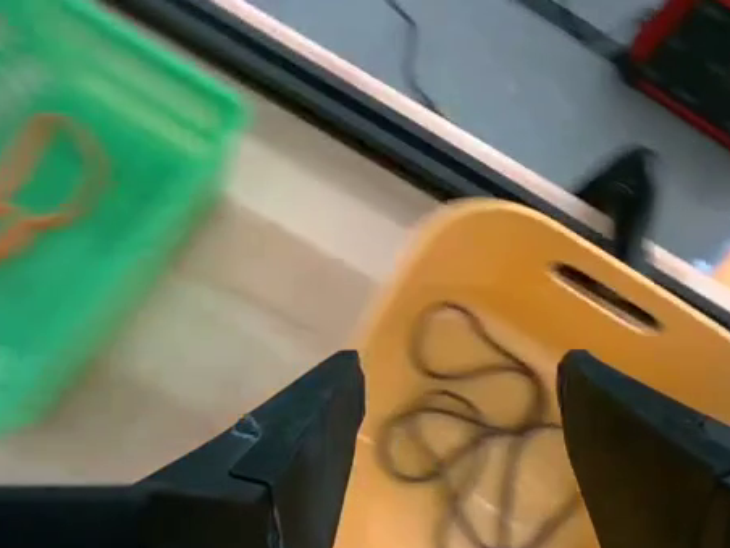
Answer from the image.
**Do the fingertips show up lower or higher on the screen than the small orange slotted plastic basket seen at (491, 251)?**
Lower.

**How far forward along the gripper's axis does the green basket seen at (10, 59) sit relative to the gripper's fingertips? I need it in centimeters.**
13.3 centimeters.

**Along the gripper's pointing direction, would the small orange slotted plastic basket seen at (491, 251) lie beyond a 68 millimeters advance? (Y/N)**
Y.

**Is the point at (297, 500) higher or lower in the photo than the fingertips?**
Lower.

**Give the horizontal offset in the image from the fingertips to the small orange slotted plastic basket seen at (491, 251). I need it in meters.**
Right: 0.017 meters.

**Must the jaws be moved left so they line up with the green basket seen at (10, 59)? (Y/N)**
Y.

